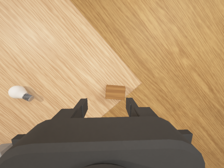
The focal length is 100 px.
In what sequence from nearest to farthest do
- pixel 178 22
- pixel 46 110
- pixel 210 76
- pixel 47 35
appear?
pixel 47 35 → pixel 46 110 → pixel 178 22 → pixel 210 76

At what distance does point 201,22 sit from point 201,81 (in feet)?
1.654

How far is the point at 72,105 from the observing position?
0.727ft

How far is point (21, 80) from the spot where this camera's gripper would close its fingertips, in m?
0.199

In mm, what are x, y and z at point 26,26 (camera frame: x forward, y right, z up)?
(191, -165, 111)

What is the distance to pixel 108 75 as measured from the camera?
0.207 meters

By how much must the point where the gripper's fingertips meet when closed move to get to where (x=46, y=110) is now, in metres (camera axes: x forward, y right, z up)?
(0.071, -0.140, -0.030)

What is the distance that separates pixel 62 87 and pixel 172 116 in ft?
3.630

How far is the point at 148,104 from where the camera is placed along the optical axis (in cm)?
97.4

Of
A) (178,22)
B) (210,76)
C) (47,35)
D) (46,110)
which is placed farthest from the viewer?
(210,76)

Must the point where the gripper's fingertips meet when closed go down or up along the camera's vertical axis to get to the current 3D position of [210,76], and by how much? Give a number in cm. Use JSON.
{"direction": "up", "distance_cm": 9.9}

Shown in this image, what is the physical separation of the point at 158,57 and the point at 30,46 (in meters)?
0.911

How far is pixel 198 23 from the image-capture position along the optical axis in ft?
2.708

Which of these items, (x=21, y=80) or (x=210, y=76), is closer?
(x=21, y=80)

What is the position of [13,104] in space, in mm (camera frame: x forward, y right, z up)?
(224, -221, -47)

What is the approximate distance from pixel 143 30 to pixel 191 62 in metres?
0.519

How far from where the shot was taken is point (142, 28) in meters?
0.840

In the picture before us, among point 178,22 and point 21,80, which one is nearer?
point 21,80

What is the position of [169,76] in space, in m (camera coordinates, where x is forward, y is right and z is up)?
(0.916, 0.532, 0.070)

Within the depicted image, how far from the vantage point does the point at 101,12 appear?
2.692 ft

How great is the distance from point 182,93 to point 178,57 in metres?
0.340

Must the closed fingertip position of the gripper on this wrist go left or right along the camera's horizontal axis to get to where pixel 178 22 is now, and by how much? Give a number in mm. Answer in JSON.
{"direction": "right", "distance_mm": 564}

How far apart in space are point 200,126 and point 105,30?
51.73 inches

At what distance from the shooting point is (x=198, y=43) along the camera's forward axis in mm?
857

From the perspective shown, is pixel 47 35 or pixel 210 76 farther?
pixel 210 76

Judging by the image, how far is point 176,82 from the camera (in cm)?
92.8

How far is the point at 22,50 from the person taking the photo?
200 mm
